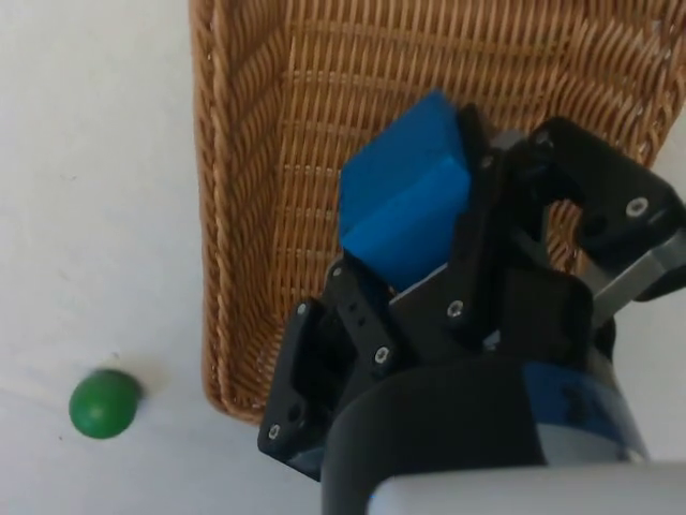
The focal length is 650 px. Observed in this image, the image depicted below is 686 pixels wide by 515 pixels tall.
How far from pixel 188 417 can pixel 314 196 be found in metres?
0.229

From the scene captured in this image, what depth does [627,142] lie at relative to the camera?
0.915 feet

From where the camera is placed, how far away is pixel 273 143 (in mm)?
320

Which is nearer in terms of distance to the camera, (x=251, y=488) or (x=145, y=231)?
(x=145, y=231)

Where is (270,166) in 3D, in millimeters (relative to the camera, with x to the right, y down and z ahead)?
(-37, -51, 326)

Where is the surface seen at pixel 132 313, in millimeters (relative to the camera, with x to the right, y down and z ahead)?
(-137, 29, 420)

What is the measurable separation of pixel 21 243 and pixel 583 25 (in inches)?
12.74

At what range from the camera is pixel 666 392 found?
45.5 cm

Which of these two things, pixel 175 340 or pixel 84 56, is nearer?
pixel 84 56

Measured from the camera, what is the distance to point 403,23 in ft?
0.953

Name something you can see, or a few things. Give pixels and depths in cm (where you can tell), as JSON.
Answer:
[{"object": "cube", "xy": [406, 210]}, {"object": "green ball", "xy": [103, 401], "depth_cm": 42.8}, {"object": "basket floor", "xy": [258, 160], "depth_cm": 30.8}]

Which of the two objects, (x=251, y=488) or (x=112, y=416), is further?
(x=251, y=488)

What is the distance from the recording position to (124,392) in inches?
17.32

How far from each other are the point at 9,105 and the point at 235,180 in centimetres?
13.5

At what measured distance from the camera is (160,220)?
374 mm

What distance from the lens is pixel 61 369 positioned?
17.89 inches

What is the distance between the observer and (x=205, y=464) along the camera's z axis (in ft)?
1.712

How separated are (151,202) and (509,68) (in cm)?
20.2
